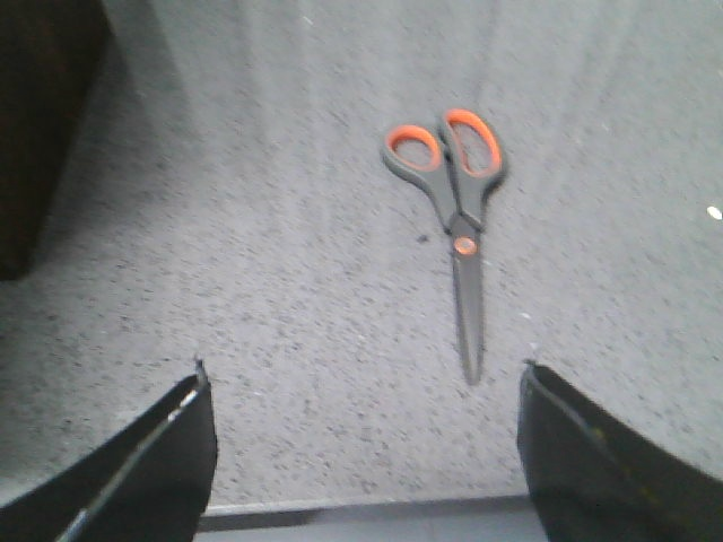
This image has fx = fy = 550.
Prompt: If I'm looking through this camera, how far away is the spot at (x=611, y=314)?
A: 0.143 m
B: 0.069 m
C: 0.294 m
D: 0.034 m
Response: C

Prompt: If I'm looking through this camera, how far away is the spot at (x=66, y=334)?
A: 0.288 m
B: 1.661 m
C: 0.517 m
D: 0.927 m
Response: A

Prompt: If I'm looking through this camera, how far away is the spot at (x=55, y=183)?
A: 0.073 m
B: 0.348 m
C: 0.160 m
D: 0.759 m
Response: B

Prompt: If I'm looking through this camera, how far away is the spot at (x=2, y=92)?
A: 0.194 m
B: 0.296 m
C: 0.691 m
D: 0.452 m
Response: B

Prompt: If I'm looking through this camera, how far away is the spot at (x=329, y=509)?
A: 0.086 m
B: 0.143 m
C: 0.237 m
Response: C

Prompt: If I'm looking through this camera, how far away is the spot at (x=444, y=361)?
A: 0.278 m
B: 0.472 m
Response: A

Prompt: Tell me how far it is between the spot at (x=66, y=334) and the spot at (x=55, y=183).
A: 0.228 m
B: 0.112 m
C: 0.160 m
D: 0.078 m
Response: B

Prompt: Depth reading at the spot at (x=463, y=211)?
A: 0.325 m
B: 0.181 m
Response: A

